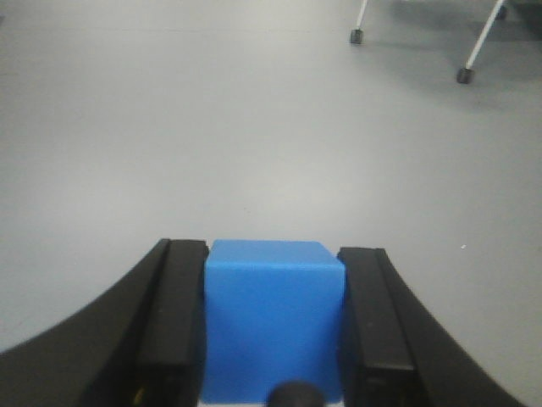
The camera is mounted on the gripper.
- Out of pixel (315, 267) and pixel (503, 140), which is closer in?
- pixel (315, 267)
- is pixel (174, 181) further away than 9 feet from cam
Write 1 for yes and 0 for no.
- 0
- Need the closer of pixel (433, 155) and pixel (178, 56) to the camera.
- pixel (433, 155)
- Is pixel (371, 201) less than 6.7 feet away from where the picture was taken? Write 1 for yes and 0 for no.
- 1
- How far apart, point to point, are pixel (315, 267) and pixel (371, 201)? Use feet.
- around 4.0 feet
